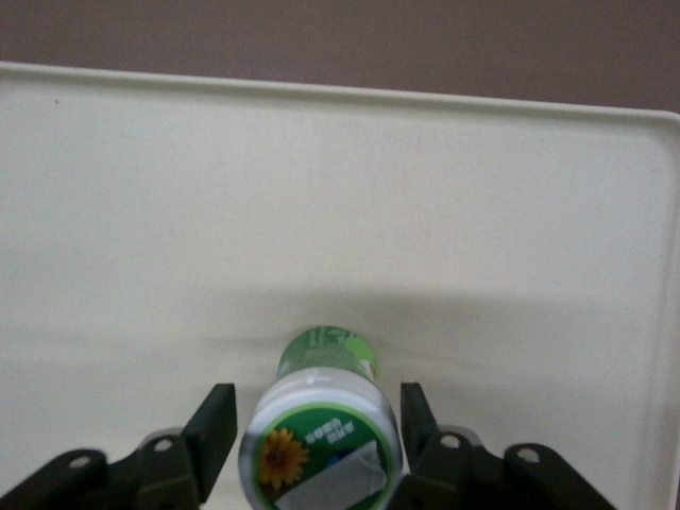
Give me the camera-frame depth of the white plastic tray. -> 20.9 cm.
